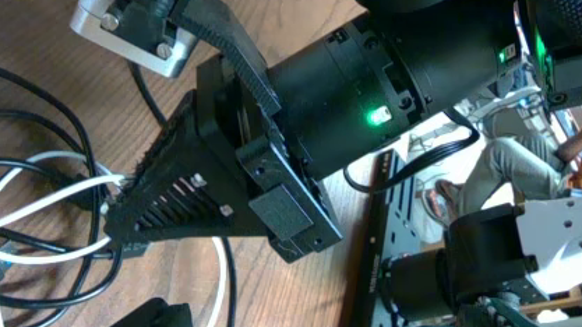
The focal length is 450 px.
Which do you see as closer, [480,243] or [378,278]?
[480,243]

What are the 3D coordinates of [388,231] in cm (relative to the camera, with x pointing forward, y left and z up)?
(47.8, -10.5, -7.2)

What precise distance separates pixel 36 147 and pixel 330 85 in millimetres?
179

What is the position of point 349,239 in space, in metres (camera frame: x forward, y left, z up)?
(0.472, -0.062, -0.079)

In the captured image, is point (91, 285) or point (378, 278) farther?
point (378, 278)

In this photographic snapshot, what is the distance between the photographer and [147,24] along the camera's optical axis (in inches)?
6.22

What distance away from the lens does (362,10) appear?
2.387 ft

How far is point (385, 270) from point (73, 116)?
0.308 m

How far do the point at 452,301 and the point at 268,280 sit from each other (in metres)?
0.163

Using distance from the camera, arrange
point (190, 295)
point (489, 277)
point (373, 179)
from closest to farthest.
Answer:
point (190, 295), point (489, 277), point (373, 179)

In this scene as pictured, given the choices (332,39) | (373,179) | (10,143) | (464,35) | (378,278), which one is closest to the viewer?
(464,35)

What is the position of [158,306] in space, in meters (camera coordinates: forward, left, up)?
(0.086, 0.024, -0.027)

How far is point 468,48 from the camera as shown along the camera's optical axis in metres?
0.173

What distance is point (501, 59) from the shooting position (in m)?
0.175

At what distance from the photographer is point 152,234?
0.734 ft

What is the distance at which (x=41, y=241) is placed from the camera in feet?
0.800

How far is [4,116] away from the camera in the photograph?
0.258m

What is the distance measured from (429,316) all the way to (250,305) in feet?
0.593

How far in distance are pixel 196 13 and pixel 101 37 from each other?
0.108 feet

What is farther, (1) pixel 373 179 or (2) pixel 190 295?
(1) pixel 373 179

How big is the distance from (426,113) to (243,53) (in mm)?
79

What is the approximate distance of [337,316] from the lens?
414 mm

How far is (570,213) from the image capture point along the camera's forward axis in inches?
13.13
